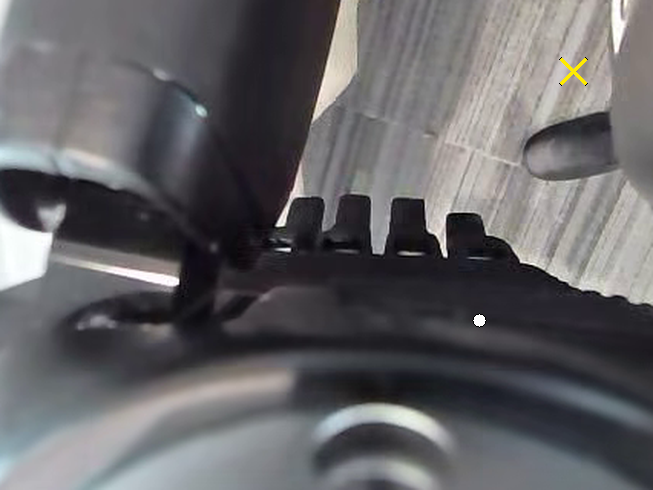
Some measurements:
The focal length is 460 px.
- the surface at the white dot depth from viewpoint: 54 millimetres
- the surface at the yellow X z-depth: 497 millimetres
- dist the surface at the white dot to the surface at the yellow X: 563 millimetres
